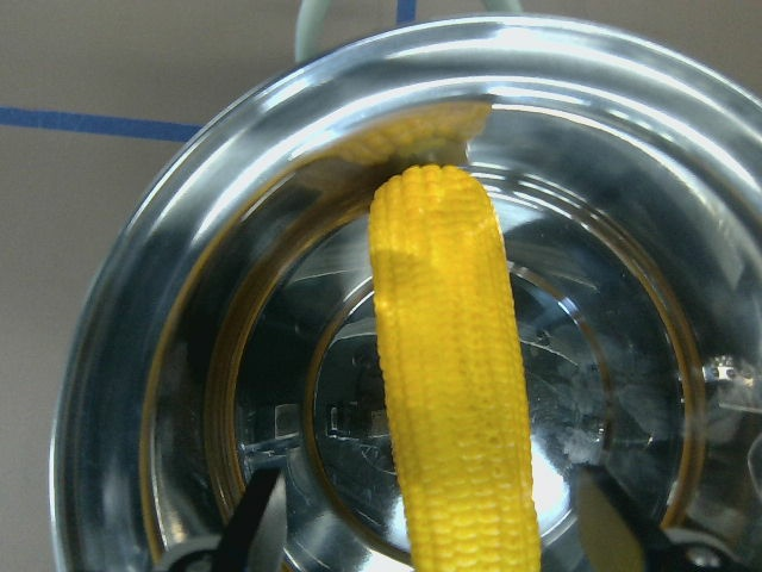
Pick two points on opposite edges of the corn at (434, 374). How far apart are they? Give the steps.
Physical span ≈ 4.7 cm
Edge pixels: (385, 381), (522, 362)
Apparent span = √((522 − 385)² + (381 − 362)²) = 138 px
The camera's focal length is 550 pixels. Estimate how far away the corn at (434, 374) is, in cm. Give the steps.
Distance = focal length × physical span ÷ apparent span = 550 × 4.7 ÷ 138 = 18.7 cm
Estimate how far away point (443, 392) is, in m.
0.183
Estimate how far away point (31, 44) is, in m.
0.283
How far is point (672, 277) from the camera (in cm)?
21.3
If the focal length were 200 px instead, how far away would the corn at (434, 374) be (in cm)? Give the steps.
Distance = focal length × physical span ÷ apparent span = 200 × 4.7 ÷ 138 = 6.8 cm
